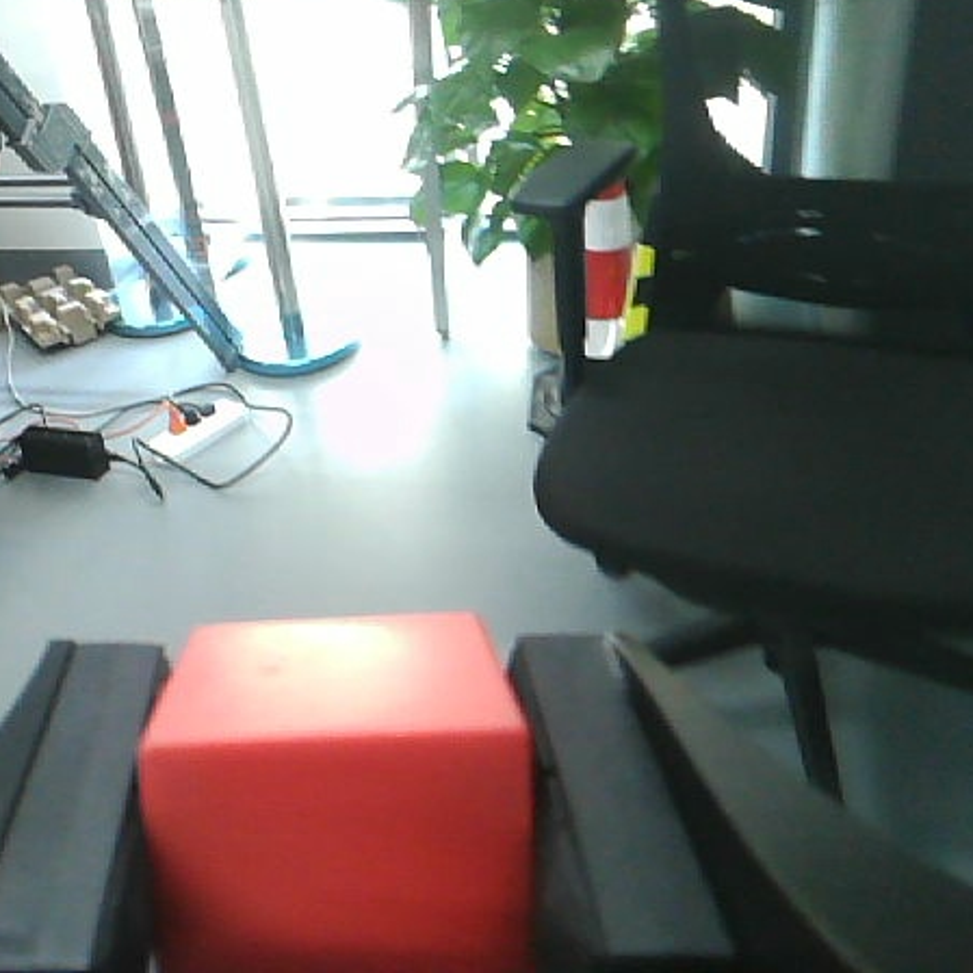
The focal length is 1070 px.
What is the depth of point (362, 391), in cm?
216.4
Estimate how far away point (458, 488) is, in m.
1.826
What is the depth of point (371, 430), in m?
2.028
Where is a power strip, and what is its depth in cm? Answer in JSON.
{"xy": [228, 414], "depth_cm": 214.3}
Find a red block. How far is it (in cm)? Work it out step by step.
Pixel: (334, 766)
Edge pixels: (141, 793), (529, 793)
Span in pixels = 529 - 141 = 388 px
Real span ≈ 3.1 cm
Distance = focal length × real span / span in pixels = 1070 × 3.1 / 388 = 8.5 cm
